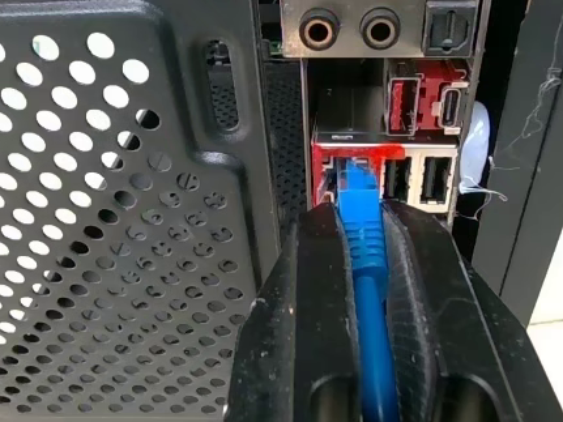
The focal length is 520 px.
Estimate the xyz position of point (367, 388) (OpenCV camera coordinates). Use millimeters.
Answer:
(12, 24, 71)

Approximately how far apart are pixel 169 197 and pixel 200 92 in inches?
1.15

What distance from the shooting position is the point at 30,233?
0.130 meters

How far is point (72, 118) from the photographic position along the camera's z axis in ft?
0.354

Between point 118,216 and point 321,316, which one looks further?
point 118,216

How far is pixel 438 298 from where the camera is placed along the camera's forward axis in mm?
66

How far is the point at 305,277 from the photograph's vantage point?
0.235 ft

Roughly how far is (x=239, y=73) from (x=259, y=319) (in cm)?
5.3

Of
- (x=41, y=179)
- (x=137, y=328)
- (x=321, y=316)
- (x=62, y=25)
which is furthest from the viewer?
(x=137, y=328)

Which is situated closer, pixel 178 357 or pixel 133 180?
pixel 133 180

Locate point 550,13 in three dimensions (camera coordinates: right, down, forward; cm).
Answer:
(4.7, -3.4, 8.6)

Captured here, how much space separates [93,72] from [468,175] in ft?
0.271

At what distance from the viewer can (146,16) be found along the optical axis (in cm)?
9.3

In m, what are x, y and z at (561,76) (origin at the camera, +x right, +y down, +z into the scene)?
(0.052, -0.025, 0.092)

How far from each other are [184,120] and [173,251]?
0.127 ft

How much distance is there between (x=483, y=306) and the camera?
0.218ft

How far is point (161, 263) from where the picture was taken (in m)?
0.136

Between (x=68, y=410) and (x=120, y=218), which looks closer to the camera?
(x=120, y=218)

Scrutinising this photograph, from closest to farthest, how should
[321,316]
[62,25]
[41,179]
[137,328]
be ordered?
[321,316] → [62,25] → [41,179] → [137,328]

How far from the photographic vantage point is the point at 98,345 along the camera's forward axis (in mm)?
160

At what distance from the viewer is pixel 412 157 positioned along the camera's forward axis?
0.116 meters

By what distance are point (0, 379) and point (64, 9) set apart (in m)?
0.129

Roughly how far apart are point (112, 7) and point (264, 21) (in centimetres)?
2.8
